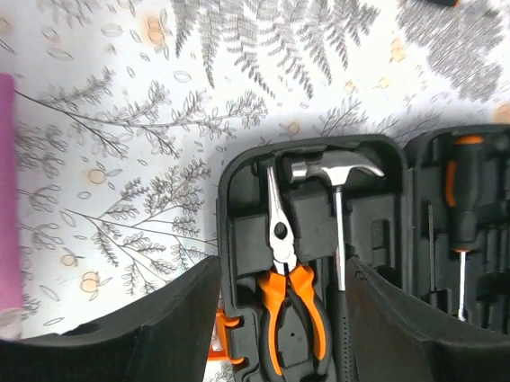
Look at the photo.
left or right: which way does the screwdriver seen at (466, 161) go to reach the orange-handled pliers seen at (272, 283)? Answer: left
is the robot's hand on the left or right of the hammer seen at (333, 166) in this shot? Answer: left
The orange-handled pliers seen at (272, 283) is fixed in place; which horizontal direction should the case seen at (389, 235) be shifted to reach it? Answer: left
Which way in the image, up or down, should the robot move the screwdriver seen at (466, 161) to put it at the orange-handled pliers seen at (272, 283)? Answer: down
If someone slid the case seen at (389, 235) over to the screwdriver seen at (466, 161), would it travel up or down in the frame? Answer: up
